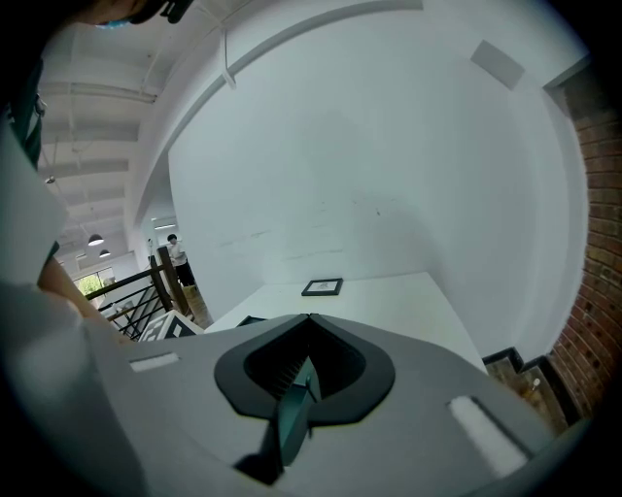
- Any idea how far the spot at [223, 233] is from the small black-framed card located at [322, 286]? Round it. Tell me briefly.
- Best guess: 67 cm.
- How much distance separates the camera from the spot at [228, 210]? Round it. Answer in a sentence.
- The spot at [228, 210] sits about 75 cm away.
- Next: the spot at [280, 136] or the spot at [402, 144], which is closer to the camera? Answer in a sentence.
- The spot at [402, 144] is in front.
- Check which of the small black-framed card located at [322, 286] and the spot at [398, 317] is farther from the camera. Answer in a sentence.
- I think the small black-framed card located at [322, 286].
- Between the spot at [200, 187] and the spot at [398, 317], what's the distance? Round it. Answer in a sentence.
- I'd say 122 cm.
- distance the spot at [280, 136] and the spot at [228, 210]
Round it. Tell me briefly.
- roughly 47 cm
